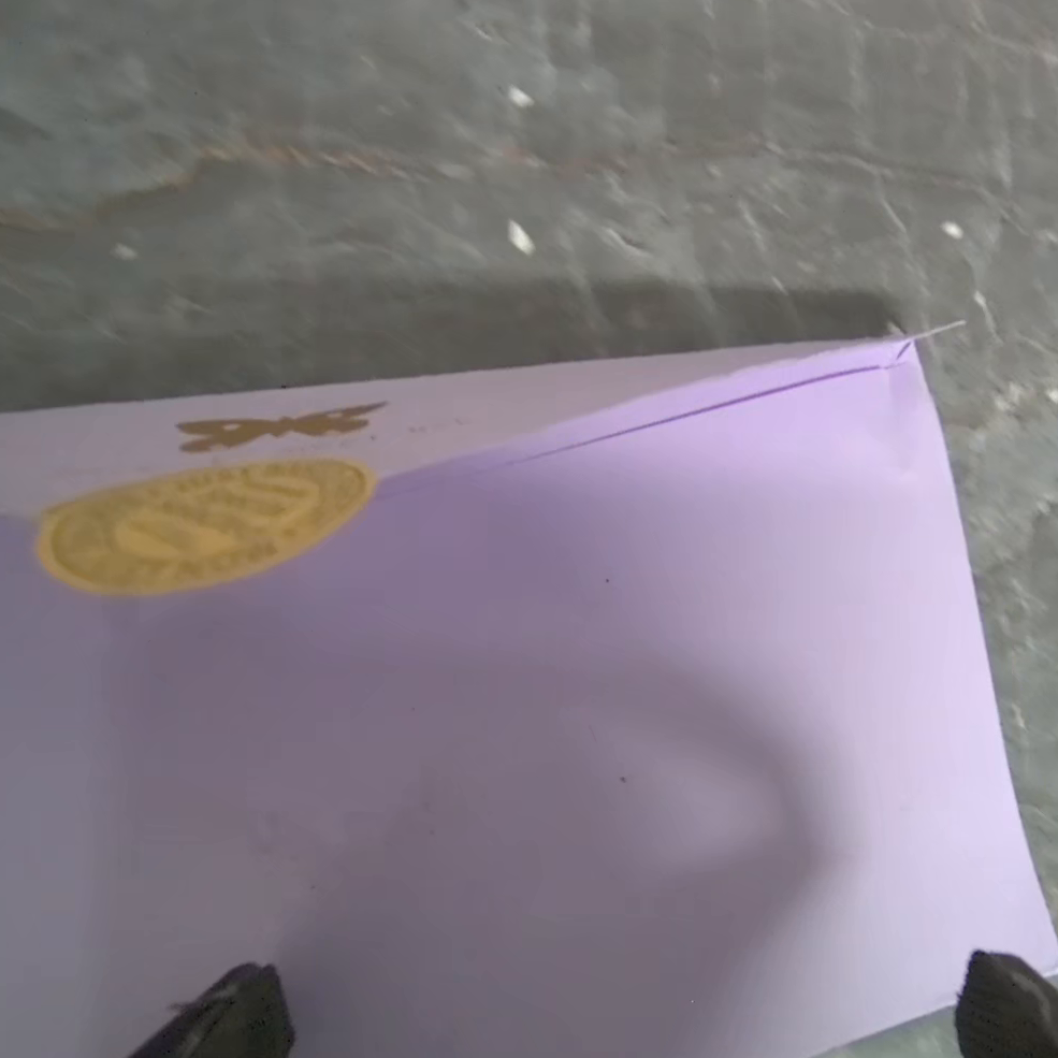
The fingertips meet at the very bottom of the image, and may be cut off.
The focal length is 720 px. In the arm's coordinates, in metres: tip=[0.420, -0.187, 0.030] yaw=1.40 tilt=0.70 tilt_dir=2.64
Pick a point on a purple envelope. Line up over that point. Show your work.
Purple envelope: pixel (488, 712)
Going straight down, the gripper lands at: (604, 983)
Offset right in the image: about -0.019 m
Offset up in the image: about 0.037 m
Image right, in the arm's axes = (cos(yaw), sin(yaw)) = (cos(1.40), sin(1.40)) = (0.170, 0.985)
Image up, in the arm's axes = (-sin(yaw), cos(yaw)) = (-0.985, 0.170)
Move = offset right * image right + offset up * image up = -0.019 * (0.170, 0.985) + 0.037 * (-0.985, 0.170) = (-0.040, -0.012) m
New position = tip + move = (0.420, -0.187) + (-0.040, -0.012) = (0.380, -0.199) m
Distance to move = sqrt((-0.040)^2 + (-0.012)^2) = 0.042 m
Lined up before the move (within 0.02 m)? 0.042 >= 0.02, so no
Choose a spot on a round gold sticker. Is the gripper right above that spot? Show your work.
Round gold sticker: pixel (204, 523)
Going straight down, the gripper lands at: (604, 983)
Offset right in the image: about -0.058 m
Offset up in the image: about 0.061 m
Image right, in the arm's axes = (cos(yaw), sin(yaw)) = (cos(1.40), sin(1.40)) = (0.170, 0.985)
Image up, in the arm's axes = (-sin(yaw), cos(yaw)) = (-0.985, 0.170)
Move = offset right * image right + offset up * image up = -0.058 * (0.170, 0.985) + 0.061 * (-0.985, 0.170) = (-0.070, -0.047) m
New position = tip + move = (0.420, -0.187) + (-0.070, -0.047) = (0.350, -0.234) m
Distance to move = sqrt((-0.070)^2 + (-0.047)^2) = 0.084 m
Lined up (within 0.02 m)? 0.084 >= 0.02, so no
